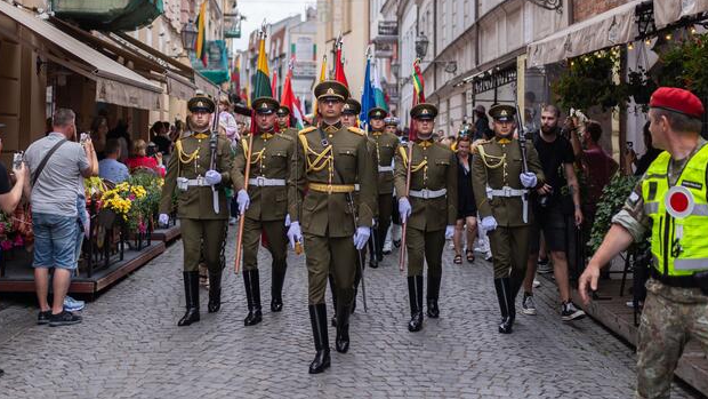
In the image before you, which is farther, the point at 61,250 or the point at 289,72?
the point at 289,72

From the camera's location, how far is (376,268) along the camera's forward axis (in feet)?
39.4

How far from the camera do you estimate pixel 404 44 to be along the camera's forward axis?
162 feet

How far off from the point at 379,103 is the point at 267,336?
24.6 feet

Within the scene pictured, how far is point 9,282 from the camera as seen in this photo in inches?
353

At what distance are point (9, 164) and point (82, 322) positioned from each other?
655 cm

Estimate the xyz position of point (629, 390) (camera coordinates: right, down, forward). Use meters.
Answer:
(1.83, 1.27, 6.20)

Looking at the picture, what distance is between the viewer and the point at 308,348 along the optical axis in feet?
23.6

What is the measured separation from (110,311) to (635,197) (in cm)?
575

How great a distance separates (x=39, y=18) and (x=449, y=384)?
958 centimetres

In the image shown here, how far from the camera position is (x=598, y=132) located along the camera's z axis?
9896 millimetres

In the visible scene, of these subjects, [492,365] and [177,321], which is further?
[177,321]

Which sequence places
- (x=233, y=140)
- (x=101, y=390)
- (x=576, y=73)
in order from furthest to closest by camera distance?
1. (x=233, y=140)
2. (x=576, y=73)
3. (x=101, y=390)

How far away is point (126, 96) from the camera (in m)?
12.9

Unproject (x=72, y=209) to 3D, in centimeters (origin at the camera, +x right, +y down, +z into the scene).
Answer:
(-254, 9, 816)

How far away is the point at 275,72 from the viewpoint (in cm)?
1964

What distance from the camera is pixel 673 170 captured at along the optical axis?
432 centimetres

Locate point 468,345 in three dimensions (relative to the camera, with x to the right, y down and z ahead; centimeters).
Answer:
(92, 117, 741)

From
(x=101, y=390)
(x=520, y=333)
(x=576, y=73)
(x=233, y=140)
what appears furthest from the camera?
(x=233, y=140)

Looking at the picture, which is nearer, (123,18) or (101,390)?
(101,390)

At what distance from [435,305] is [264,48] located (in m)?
5.13

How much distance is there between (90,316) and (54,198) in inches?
48.1

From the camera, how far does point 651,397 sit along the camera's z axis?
433cm
